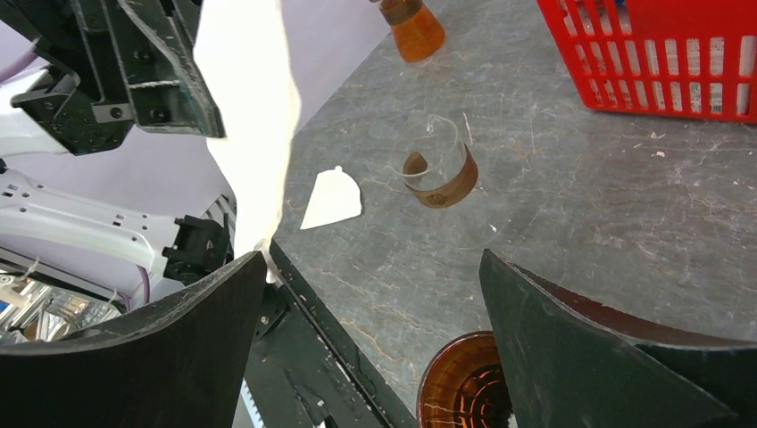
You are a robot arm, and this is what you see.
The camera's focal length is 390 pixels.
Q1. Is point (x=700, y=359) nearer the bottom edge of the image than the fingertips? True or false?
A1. True.

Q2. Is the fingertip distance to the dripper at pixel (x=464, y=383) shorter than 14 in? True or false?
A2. True.

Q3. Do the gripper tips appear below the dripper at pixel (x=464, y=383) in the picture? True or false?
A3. False.

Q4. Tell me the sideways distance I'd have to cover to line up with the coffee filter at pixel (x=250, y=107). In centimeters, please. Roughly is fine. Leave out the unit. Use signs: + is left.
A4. +4

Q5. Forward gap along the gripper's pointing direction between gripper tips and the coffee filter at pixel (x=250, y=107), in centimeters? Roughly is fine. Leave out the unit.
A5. 4

